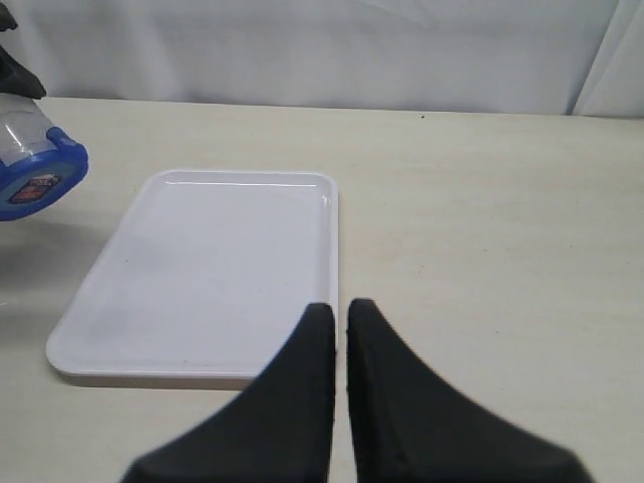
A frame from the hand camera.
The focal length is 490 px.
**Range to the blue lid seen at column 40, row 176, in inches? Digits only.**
11.7

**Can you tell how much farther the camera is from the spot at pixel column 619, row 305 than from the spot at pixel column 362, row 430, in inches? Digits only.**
11.6

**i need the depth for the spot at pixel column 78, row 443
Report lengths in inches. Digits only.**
11.4

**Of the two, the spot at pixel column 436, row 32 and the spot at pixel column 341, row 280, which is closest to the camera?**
spot at pixel column 341, row 280

